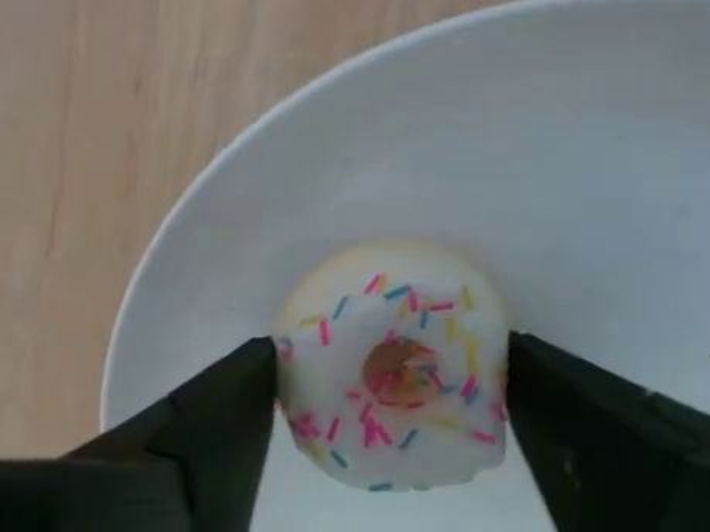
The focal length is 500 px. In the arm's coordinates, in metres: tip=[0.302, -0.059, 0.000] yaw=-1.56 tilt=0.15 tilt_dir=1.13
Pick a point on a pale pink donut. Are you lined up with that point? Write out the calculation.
Pale pink donut: pixel (392, 367)
Spot straight below the gripper: (384, 345)
Error right in the picture ≈ 0.002 m
Error up in the picture ≈ 0.004 m
Picture right, in the arm's axes = (cos(yaw), sin(yaw)) = (cos(-1.56), sin(-1.56)) = (0.011, -1.000)
Picture up, in the arm's axes = (-sin(yaw), cos(yaw)) = (1.000, 0.011)
Move = error right * picture right + error up * picture up = 0.002 * (0.011, -1.000) + 0.004 * (1.000, 0.011) = (0.004, -0.002) m
Target = tip + move = (0.302, -0.059) + (0.004, -0.002) = (0.306, -0.061) m
Distance to move = sqrt(0.004^2 + (-0.002)^2) = 0.004 m
Lined up (within 0.02 m)? 0.004 < 0.02, so yes
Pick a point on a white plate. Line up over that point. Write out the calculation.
White plate: pixel (644, 160)
Spot straight below the gripper: (384, 345)
Error right in the picture ≈ 0.045 m
Error up in the picture ≈ 0.042 m
Picture right, in the arm's axes = (cos(yaw), sin(yaw)) = (cos(-1.56), sin(-1.56)) = (0.011, -1.000)
Picture up, in the arm's axes = (-sin(yaw), cos(yaw)) = (1.000, 0.011)
Move = error right * picture right + error up * picture up = 0.045 * (0.011, -1.000) + 0.042 * (1.000, 0.011) = (0.042, -0.045) m
Target = tip + move = (0.302, -0.059) + (0.042, -0.045) = (0.344, -0.104) m
Distance to move = sqrt(0.042^2 + (-0.045)^2) = 0.062 m
Already lined up (within 0.02 m)? 0.062 >= 0.02, so no
